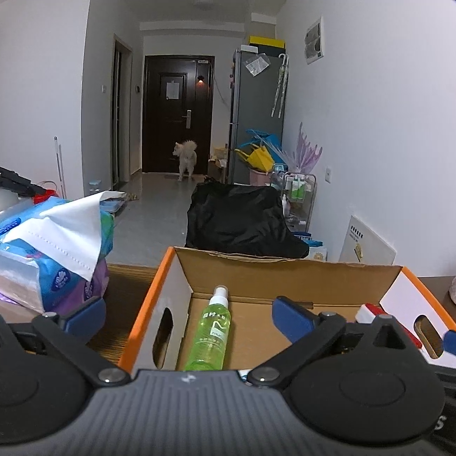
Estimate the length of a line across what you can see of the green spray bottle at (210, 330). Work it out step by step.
Actual size ≈ 3.2 cm
Endpoints: (197, 326), (229, 336)
Apparent size = √((229 − 197)² + (336 − 326)²) = 34 px
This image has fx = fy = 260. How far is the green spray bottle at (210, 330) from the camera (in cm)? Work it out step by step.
Distance = focal length × actual size / apparent size = 260 × 3.2 / 34 = 24.5 cm
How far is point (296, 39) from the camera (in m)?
1.840
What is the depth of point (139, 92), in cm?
387.0
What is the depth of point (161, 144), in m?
4.328
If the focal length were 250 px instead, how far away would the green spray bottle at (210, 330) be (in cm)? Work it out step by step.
Distance = focal length × actual size / apparent size = 250 × 3.2 / 34 = 23.5 cm
